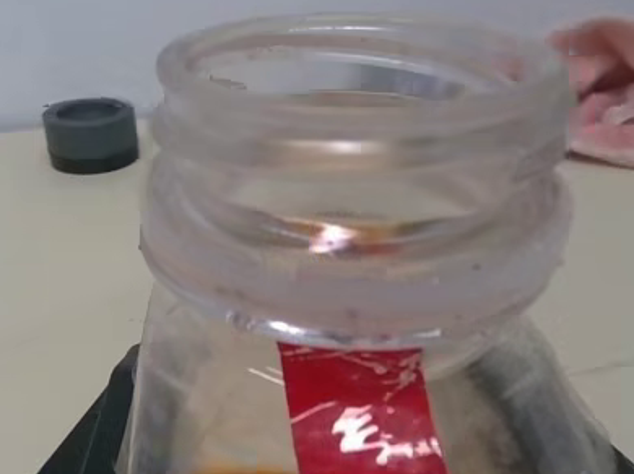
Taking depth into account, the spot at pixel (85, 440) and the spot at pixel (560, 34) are 21.5 inches apart.
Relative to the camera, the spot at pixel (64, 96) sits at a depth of 21.1 inches.
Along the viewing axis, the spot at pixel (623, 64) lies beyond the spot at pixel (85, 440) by 18.0 inches.
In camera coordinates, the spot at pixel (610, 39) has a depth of 20.5 inches.
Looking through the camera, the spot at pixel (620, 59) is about 20.8 inches away.
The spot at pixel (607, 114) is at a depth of 20.5 inches.
